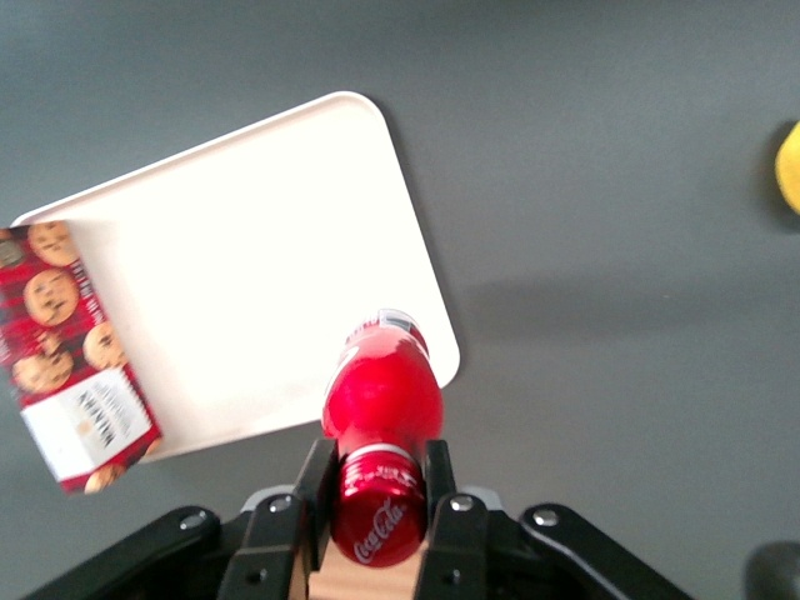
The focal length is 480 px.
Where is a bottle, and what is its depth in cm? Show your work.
Position in the image: (381, 413)
Opposite edges: (335, 438), (435, 438)
Apparent span = 435 − 335 = 100 px
True span ≈ 3.5 cm
Depth = focal length × true span ÷ apparent span = 480 × 3.5 ÷ 100 = 16.8 cm
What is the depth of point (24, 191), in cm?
42.4
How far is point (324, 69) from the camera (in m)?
0.370
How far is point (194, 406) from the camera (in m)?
0.461
